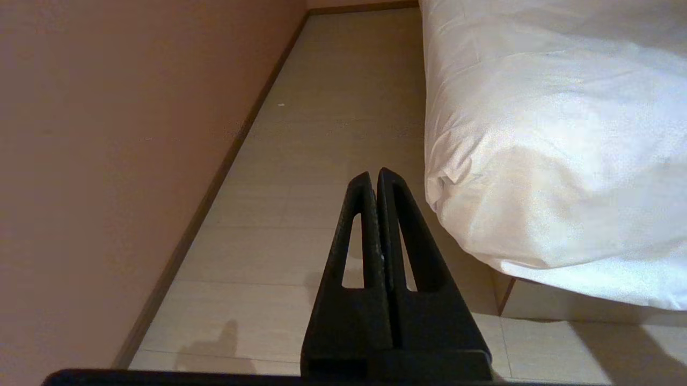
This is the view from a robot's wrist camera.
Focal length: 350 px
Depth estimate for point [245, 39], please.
139.3 cm.
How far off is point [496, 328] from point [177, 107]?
100.5 cm.
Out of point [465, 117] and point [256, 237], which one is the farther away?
Point [256, 237].
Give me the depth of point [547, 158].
42.4 cm.
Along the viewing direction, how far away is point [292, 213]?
107.8 cm.
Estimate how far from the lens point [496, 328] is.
76.6 cm.
